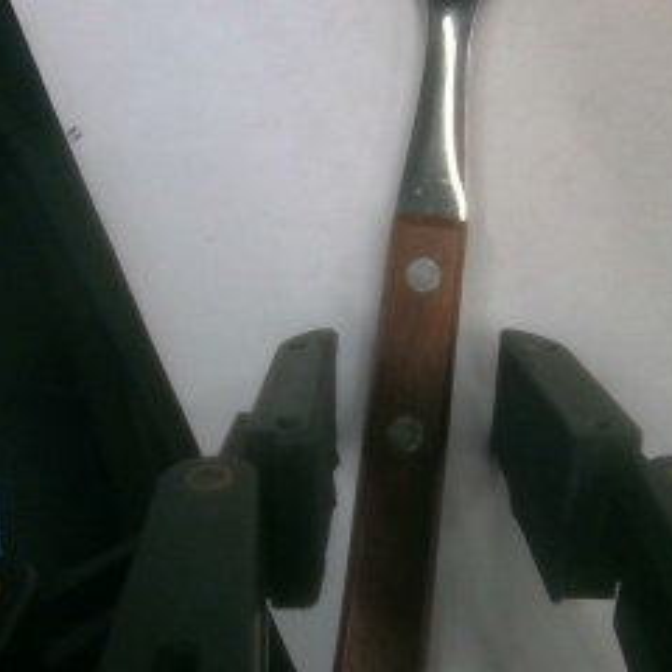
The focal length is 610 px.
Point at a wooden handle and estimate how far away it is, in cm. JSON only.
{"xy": [401, 460], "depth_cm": 8.9}
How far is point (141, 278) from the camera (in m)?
0.12
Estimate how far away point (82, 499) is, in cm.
11.8
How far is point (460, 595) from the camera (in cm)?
11.0
